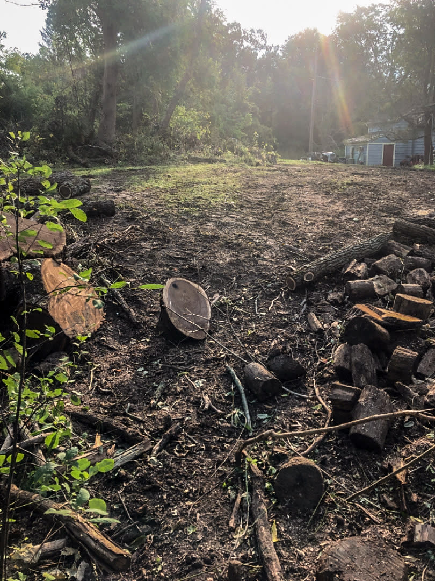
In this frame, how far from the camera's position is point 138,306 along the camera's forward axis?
3785 millimetres

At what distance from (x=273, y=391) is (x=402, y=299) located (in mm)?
1346

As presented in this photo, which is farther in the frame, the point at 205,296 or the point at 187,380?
the point at 205,296

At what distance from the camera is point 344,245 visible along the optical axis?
5.02 meters

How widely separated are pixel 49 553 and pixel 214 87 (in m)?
23.1

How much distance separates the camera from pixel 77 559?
159 cm

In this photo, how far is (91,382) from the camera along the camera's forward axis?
278cm

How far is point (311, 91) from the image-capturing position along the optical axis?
128 ft

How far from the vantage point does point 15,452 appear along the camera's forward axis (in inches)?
47.5

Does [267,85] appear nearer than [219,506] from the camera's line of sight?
No

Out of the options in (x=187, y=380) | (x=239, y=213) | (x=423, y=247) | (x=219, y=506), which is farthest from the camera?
(x=239, y=213)

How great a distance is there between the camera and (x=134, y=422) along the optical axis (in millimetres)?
2449

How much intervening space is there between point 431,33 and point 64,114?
60.4ft

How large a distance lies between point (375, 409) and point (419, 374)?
1.97 feet

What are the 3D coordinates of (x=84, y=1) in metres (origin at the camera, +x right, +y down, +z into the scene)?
(-4.73, -10.24, 12.91)

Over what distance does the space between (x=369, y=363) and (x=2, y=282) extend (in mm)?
2715

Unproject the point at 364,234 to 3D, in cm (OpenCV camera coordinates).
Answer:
(219, -82, 540)

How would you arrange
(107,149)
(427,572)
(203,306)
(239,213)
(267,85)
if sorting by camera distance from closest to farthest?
(427,572), (203,306), (239,213), (107,149), (267,85)

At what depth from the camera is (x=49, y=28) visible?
1625 cm

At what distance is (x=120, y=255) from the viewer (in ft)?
15.0

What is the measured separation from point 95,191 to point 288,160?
14.8m

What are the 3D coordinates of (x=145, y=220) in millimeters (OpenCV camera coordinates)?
(-1144, -1110, 5766)

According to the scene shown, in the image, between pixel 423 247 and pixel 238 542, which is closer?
pixel 238 542
